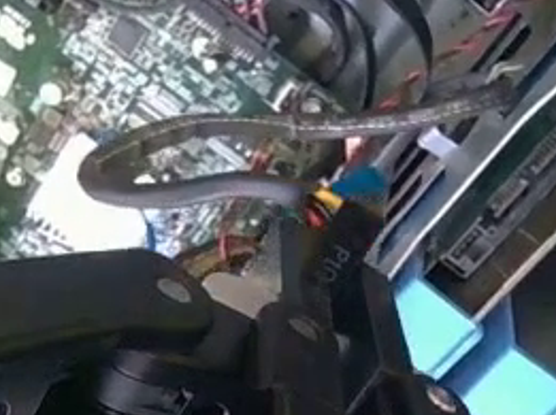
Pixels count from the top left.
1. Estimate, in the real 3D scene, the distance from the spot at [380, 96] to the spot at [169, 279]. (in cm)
Approx. 21.6 cm
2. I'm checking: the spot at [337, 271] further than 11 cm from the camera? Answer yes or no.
Yes
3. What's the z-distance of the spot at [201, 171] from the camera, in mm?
Approx. 337 mm
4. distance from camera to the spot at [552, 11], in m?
Approx. 0.208 m
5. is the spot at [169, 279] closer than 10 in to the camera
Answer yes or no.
Yes
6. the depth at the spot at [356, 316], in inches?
Approx. 5.6 in
